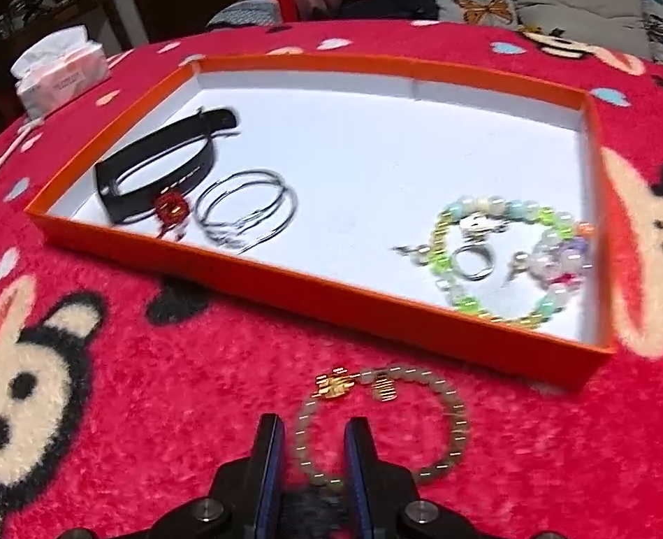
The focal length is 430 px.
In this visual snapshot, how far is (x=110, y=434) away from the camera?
0.14 metres

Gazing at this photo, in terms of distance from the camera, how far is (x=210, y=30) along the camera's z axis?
1.22 m

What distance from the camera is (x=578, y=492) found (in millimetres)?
110

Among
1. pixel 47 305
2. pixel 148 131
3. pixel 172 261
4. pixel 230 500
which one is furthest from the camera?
pixel 148 131

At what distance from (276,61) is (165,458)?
281 mm

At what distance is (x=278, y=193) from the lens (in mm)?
226

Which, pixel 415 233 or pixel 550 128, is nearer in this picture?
pixel 415 233

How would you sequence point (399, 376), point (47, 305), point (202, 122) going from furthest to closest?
1. point (202, 122)
2. point (47, 305)
3. point (399, 376)

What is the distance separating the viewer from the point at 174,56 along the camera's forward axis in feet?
1.53

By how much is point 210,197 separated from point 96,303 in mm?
85

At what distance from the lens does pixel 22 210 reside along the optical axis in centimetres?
28.0

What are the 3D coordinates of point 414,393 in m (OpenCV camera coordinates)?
(0.030, 0.043, 0.145)

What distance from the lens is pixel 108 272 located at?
20.7cm

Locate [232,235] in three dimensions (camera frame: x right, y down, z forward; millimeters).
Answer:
(-49, -17, 210)

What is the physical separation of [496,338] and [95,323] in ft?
0.58

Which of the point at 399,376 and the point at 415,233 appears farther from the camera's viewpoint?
the point at 415,233

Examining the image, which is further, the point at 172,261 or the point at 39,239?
the point at 39,239

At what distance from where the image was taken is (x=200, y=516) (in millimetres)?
71

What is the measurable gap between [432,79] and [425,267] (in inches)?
6.07

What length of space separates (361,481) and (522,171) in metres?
0.19

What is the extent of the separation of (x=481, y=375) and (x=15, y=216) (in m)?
0.35

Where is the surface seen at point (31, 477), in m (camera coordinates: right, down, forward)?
(-0.125, 0.084, 0.131)

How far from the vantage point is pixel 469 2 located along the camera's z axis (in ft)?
4.32
